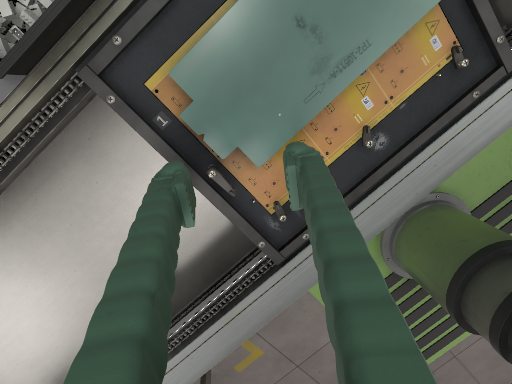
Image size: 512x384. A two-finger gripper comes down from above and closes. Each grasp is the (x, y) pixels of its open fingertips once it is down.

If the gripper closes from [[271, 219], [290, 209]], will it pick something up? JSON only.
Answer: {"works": true}

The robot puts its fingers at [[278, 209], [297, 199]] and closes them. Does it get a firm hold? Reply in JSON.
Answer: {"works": false, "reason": "finger_hits_object"}

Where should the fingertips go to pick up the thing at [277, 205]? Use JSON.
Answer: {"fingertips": [[265, 216], [292, 203]]}

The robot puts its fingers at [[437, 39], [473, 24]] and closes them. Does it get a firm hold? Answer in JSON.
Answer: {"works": false, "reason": "misses"}

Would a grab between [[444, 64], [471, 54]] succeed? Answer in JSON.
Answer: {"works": true}

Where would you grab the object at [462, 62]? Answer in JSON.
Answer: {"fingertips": [[440, 68], [474, 45]]}

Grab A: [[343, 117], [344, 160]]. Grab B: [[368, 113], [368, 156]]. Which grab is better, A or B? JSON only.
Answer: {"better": "B", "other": "misses"}

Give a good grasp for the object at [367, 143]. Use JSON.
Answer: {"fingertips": [[357, 158], [377, 113]]}

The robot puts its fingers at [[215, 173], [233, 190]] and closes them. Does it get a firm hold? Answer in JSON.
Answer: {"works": false, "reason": "finger_hits_object"}

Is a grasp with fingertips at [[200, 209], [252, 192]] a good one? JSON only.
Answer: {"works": false, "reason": "slips"}

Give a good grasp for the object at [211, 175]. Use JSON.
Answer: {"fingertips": [[208, 188], [234, 168]]}

